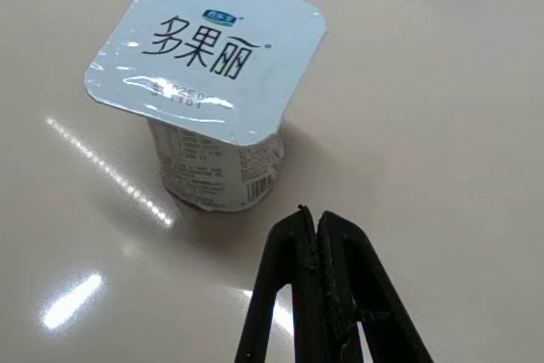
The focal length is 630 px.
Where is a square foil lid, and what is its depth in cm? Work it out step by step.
Location: (208, 73)
Opposite edges: (119, 23), (298, 83)
Span in pixels = sqrt((298 - 119)^2 + (83 - 23)^2) = 189 px
Physical span ≈ 6.4 cm
Depth = focal length * physical span / span in pixels = 630 * 6.4 / 189 = 21.3 cm
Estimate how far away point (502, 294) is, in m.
0.231
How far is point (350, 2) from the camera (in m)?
0.298
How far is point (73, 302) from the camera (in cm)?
24.4
